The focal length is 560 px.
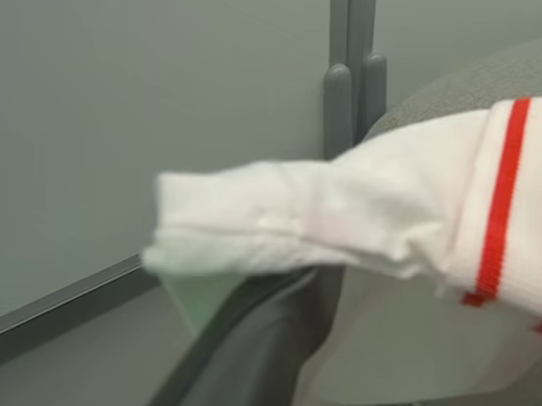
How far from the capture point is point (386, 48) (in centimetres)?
74.7

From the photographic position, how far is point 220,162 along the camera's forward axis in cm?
68.7

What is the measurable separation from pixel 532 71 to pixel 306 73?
1.041 feet

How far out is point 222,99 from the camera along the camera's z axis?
644mm

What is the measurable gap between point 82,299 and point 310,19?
42.0cm

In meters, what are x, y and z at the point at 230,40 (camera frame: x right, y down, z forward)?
(-0.041, -0.171, 0.609)

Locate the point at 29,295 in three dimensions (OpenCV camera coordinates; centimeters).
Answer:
(-22.6, 8.7, 63.9)

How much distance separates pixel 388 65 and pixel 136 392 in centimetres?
49.8

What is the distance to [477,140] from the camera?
10.8 centimetres

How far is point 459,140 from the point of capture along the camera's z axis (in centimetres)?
11.0

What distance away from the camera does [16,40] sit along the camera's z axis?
19.87 inches

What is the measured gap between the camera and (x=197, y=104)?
2.065 ft

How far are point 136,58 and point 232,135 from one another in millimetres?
150

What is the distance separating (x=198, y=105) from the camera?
2.072 feet

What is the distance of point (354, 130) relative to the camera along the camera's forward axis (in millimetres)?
775

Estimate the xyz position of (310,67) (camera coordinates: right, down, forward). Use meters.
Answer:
(0.047, -0.167, 0.691)
